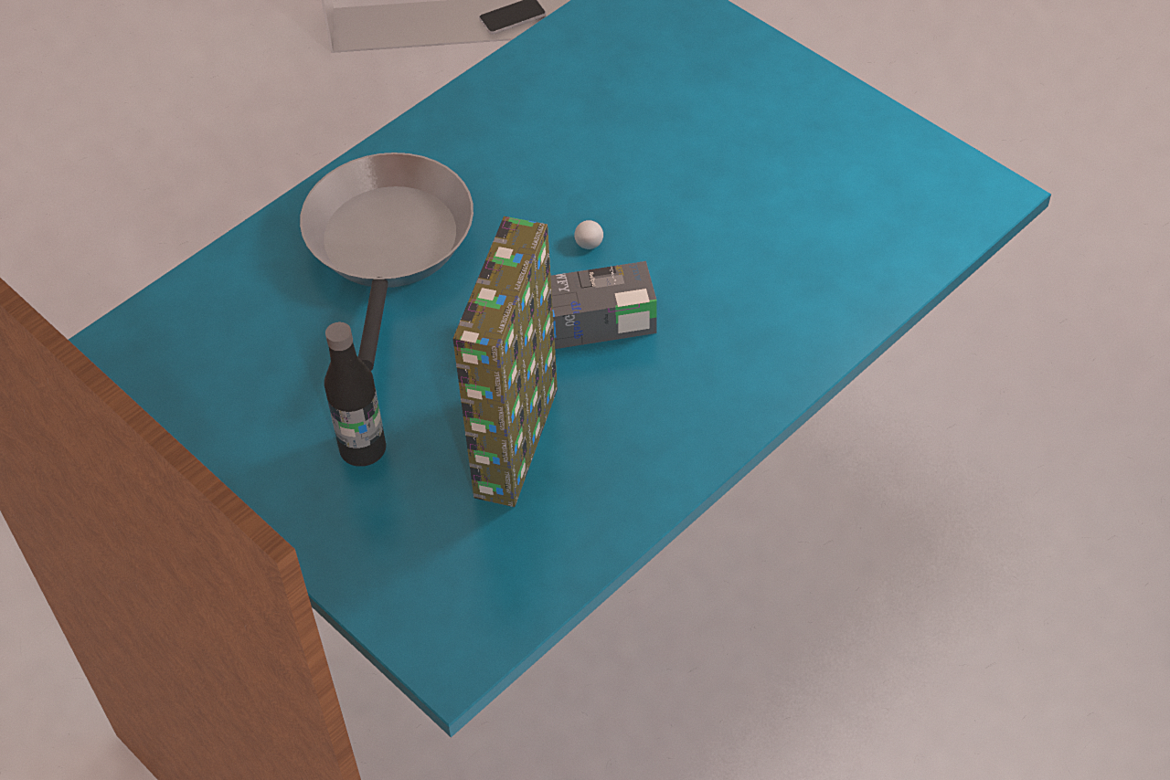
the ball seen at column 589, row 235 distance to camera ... 2.41 m
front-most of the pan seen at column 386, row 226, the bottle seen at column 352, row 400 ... the bottle
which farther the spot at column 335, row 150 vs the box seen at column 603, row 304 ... the spot at column 335, row 150
